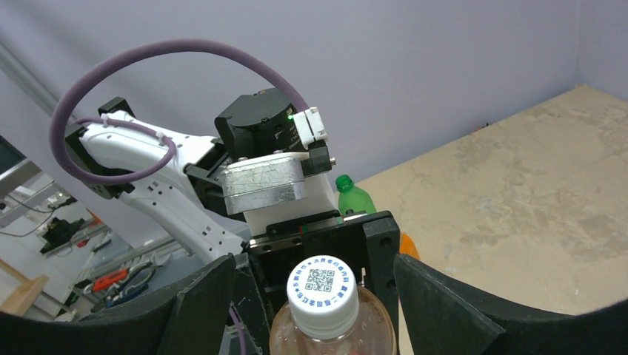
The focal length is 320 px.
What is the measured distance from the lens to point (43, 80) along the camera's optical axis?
646 mm

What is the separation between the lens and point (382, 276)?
0.207 metres

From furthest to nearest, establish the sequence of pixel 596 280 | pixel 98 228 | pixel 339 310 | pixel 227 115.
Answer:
pixel 98 228 → pixel 596 280 → pixel 227 115 → pixel 339 310

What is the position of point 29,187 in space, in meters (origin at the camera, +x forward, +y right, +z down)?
(1.075, -0.983, 0.021)

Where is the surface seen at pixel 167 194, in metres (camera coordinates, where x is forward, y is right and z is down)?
(0.487, -0.231, 0.021)

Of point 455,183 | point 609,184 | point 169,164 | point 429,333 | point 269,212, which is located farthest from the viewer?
point 455,183

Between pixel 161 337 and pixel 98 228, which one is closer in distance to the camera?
pixel 161 337

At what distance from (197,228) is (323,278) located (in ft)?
1.371

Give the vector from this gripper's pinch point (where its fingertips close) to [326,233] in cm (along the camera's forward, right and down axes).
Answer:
(5.9, 0.7, -0.3)

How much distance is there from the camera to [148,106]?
2.273 feet

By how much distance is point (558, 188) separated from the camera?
0.544 m

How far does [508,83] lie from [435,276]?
2.552 ft

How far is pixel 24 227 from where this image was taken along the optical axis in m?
1.426

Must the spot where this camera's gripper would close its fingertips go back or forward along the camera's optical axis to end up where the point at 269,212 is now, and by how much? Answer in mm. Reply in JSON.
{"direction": "forward", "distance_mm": 60}

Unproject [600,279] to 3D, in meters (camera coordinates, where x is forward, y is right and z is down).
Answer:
(0.417, 0.369, 0.129)

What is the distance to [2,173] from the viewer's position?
1.019 metres

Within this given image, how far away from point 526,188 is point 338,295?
22.67 inches

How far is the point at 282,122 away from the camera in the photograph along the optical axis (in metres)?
0.239

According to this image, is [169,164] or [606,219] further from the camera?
[606,219]

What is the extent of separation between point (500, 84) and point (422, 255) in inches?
17.71

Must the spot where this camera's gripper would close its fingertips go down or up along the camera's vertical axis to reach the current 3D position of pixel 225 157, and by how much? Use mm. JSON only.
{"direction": "up", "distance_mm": 62}

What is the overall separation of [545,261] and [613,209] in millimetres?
136

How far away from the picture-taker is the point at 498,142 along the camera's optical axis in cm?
69.7

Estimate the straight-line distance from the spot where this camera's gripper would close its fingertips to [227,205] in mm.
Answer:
54

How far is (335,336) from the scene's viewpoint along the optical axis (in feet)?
0.435

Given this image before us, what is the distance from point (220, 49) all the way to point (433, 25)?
0.602m

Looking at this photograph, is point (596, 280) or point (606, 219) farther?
point (606, 219)
